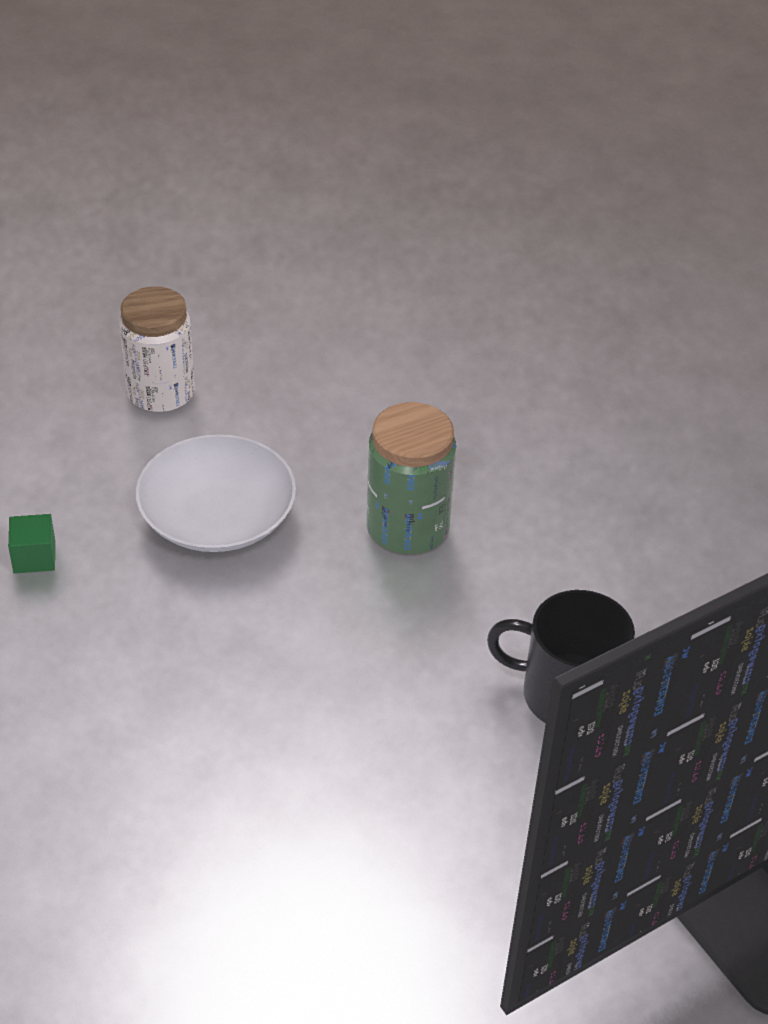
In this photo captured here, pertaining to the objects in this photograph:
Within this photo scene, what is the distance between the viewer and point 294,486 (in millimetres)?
1589

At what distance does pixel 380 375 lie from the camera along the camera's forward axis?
69.10 inches

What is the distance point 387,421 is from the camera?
4.974ft

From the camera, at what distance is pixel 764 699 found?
1069mm

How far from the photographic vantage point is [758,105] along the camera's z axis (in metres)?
2.13

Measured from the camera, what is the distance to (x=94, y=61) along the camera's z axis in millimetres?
2161

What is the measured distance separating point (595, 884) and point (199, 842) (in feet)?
1.24

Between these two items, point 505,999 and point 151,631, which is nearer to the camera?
point 505,999

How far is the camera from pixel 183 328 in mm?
1648

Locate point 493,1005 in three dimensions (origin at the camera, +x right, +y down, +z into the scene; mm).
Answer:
(82, 369, 1263)

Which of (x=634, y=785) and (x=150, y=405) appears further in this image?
(x=150, y=405)

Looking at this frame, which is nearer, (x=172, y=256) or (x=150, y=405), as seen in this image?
(x=150, y=405)

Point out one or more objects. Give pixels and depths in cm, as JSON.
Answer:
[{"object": "jar", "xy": [410, 478], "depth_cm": 150.1}, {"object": "bowl", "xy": [215, 492], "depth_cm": 162.4}]

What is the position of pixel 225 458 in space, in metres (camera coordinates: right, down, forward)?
(-0.154, -0.052, 1.638)

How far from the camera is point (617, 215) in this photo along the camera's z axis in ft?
6.44

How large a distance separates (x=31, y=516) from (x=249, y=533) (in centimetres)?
20.1

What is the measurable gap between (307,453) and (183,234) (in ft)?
1.26

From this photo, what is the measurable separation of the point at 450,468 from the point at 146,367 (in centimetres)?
33.9
